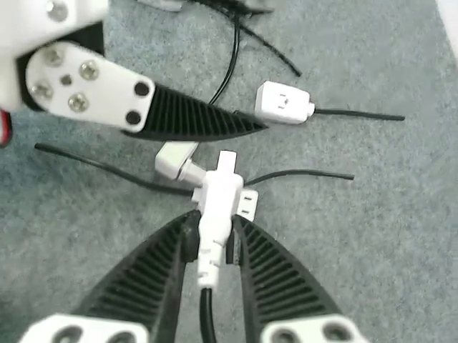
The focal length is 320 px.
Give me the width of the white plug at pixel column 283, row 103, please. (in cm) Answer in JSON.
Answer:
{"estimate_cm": 3.5}
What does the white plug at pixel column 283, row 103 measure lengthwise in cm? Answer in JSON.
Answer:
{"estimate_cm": 5.9}
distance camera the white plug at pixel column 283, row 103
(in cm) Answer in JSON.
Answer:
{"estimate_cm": 30.6}
